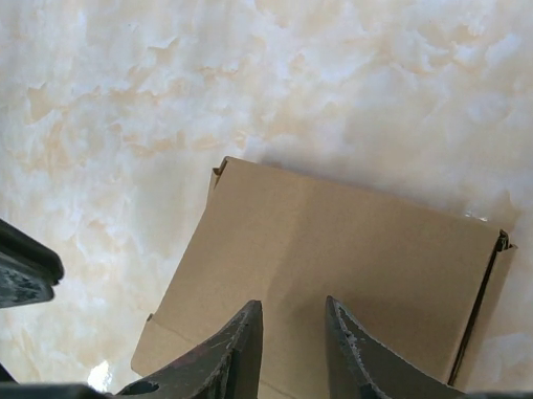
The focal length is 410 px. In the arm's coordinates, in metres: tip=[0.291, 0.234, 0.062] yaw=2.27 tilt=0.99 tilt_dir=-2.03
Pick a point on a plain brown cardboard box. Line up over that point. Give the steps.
Plain brown cardboard box: at (285, 239)
Going straight down, the gripper lands at: (307, 306)
Offset right in the picture ~ -0.014 m
Offset up in the picture ~ 0.026 m
Picture right, in the arm's axes = (cos(yaw), sin(yaw)) = (cos(2.27), sin(2.27)) = (-0.644, 0.765)
Picture up, in the arm's axes = (-sin(yaw), cos(yaw)) = (-0.765, -0.644)
Move = offset right * picture right + offset up * picture up = -0.014 * (-0.644, 0.765) + 0.026 * (-0.765, -0.644) = (-0.011, -0.027) m
Goal = tip + move = (0.291, 0.234) + (-0.011, -0.027) = (0.280, 0.207) m
Distance to move = sqrt((-0.011)**2 + (-0.027)**2) = 0.029 m
Already lined up (within 0.02 m)? 0.029 >= 0.02, so no
